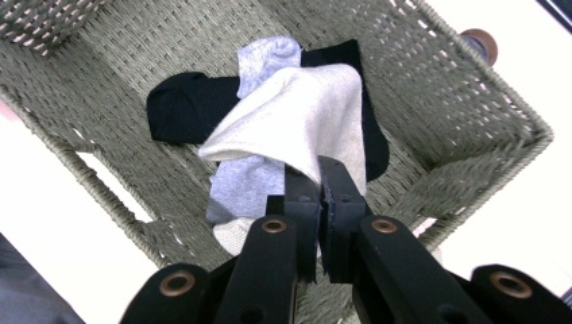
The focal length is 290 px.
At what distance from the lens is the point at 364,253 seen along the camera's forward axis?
0.227 ft

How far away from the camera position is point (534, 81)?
0.314 meters

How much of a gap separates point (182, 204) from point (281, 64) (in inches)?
7.12

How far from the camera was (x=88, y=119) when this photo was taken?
0.290 meters

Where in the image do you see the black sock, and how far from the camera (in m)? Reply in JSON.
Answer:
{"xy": [182, 107], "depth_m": 0.303}

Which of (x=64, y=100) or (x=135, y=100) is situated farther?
(x=135, y=100)

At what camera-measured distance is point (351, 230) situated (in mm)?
80

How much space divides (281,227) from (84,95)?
1.121ft

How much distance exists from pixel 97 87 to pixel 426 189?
14.08 inches

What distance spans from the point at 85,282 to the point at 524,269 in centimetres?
47.8

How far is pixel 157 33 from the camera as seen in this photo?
319mm

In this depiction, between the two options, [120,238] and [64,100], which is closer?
[64,100]

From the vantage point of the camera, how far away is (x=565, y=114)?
31.3 centimetres

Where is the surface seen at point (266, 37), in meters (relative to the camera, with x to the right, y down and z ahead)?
(-0.021, -0.135, 0.317)

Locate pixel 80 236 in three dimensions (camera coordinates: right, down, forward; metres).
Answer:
(-0.228, 0.083, 0.323)

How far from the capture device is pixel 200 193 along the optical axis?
315mm

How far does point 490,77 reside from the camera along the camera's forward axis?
19.9 centimetres

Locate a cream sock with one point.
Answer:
(297,122)

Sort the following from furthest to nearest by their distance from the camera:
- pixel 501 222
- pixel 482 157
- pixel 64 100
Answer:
pixel 501 222 → pixel 64 100 → pixel 482 157
